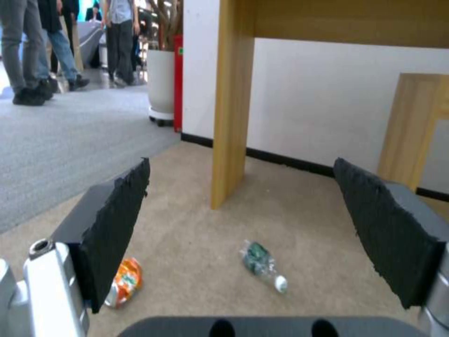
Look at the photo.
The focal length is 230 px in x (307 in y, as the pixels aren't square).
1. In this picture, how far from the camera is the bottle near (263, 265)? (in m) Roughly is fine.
Around 0.66 metres.
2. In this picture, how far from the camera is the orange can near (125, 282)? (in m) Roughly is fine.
Around 0.57 metres.
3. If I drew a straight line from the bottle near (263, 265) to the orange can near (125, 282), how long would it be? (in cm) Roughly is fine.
Around 37 centimetres.
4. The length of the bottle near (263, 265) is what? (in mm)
Around 157 millimetres.
